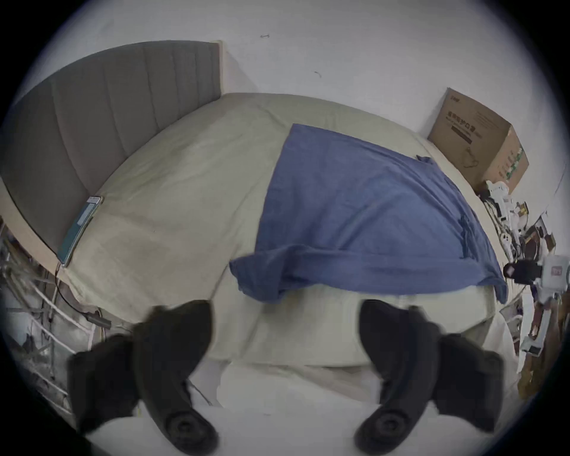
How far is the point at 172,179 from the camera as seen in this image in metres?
0.254

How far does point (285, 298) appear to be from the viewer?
16.4 centimetres

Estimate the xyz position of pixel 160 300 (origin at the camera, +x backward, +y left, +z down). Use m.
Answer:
(-0.136, 0.132, 0.076)

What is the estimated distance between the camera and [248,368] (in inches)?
4.63

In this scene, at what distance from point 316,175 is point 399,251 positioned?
0.626ft

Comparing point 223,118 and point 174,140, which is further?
point 223,118

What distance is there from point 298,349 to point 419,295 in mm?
186

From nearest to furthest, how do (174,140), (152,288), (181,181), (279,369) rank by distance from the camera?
(279,369)
(152,288)
(181,181)
(174,140)

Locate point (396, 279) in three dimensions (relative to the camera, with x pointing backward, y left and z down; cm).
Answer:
(-18.4, -14.6, 6.7)

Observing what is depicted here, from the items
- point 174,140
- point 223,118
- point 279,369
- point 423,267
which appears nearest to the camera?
point 279,369

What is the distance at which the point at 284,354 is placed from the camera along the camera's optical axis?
131mm

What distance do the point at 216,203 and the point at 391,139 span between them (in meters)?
0.698

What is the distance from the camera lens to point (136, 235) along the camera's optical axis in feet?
0.577

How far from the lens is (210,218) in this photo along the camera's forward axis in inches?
8.34

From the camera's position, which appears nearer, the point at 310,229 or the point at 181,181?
the point at 310,229

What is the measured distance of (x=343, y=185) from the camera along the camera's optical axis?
0.931ft

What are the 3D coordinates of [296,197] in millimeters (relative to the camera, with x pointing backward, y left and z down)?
(-250, -16, -47)

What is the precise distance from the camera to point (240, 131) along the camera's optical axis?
1.263 ft

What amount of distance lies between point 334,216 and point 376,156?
0.975 feet

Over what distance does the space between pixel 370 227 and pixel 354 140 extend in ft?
1.089

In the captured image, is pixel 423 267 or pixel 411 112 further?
pixel 411 112

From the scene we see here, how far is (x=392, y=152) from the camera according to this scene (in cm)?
41.7

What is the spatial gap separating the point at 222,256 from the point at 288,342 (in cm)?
11.6
